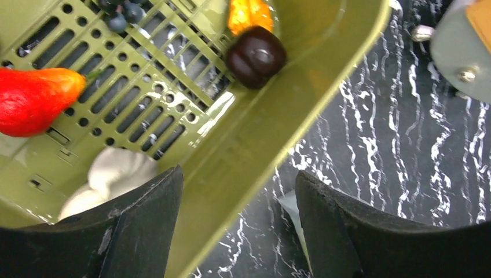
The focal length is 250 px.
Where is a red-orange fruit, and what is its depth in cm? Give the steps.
Position in the image: (35, 99)
Edges: (43, 69), (43, 131)
Apparent size = 131 - 69 = 62 px
Actual size ~ 5.4 cm
Distance from the camera = focal length * actual size / apparent size = 250 * 5.4 / 62 = 21.8 cm
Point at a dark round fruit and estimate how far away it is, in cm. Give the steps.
Position in the image: (256, 56)
Edges: (234, 77), (275, 36)
Apparent size = sqrt((275 - 234)**2 + (77 - 36)**2) = 58 px
Actual size ~ 5.9 cm
Distance from the camera = focal length * actual size / apparent size = 250 * 5.9 / 58 = 25.4 cm
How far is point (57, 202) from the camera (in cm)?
25.7
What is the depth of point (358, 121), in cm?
39.3
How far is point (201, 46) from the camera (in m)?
0.28
